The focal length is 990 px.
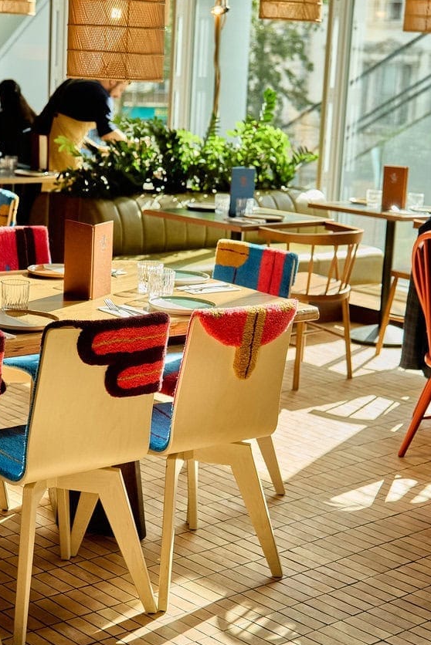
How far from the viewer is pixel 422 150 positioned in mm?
7952

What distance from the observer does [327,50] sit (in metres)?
8.35

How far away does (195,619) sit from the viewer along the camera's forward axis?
3.04 metres

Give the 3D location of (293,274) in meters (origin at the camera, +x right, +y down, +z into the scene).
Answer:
(0.32, -0.19, 3.99)

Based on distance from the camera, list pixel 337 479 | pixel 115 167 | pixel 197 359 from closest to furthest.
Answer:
pixel 197 359, pixel 337 479, pixel 115 167

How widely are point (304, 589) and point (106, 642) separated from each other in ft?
2.38

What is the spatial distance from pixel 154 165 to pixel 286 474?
3.39 metres

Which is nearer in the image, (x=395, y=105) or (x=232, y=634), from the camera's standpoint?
(x=232, y=634)

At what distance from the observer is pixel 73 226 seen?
3453mm

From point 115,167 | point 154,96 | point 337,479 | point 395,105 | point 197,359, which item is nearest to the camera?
point 197,359

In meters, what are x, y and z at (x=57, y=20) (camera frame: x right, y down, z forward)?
(-1.65, -3.17, 10.41)

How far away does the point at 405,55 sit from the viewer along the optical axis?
7.98 m

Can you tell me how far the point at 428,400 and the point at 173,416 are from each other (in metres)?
1.88

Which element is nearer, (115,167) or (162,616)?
(162,616)

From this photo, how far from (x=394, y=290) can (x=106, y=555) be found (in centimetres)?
330

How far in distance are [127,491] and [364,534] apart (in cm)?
93

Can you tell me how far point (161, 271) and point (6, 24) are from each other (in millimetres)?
8419

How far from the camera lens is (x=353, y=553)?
11.7 feet

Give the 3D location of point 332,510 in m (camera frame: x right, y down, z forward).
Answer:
(0.47, 0.75, 3.94)

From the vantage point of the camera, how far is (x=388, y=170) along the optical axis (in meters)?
6.79

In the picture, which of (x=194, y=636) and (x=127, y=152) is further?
(x=127, y=152)

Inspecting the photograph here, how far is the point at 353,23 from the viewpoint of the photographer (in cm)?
830

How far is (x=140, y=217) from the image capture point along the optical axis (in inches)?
268
